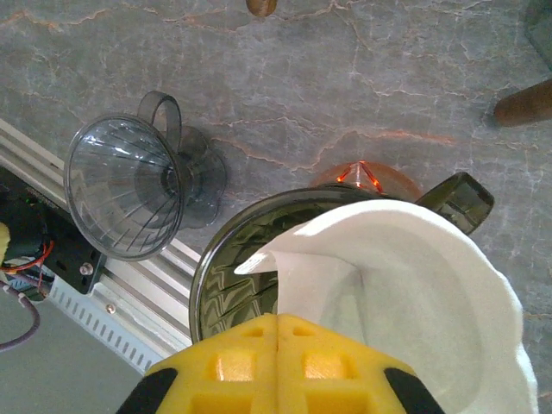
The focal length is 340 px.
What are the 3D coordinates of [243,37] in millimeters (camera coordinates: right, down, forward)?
(-30, -138, 277)

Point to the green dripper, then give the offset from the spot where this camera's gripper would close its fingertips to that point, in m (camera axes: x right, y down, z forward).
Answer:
(226, 285), offset (-0.022, -0.002, 0.044)

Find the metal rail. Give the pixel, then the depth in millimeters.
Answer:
(129,297), 359 millimeters

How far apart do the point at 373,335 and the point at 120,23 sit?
33.9cm

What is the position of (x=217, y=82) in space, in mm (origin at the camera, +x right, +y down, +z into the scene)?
(-53, -105, 290)

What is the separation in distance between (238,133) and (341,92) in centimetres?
9.3

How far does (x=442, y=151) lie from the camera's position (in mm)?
243

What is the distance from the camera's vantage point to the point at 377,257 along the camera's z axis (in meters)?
0.118

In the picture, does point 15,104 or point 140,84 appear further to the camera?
point 15,104

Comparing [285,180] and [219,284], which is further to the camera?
[285,180]

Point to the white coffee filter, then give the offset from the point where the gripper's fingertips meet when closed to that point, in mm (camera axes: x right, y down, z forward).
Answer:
(414, 285), offset (45, -8, 19)

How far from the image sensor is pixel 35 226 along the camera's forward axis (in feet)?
1.138

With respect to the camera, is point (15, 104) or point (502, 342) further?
point (15, 104)

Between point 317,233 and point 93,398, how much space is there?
450 mm

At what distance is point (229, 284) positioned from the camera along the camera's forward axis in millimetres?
138

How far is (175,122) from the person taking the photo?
25.8 cm

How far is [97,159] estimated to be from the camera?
9.75 inches

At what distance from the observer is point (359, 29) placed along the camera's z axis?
0.814ft

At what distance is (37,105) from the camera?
1.184 ft

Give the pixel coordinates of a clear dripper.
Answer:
(116,185)

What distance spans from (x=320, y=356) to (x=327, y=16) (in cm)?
25.4
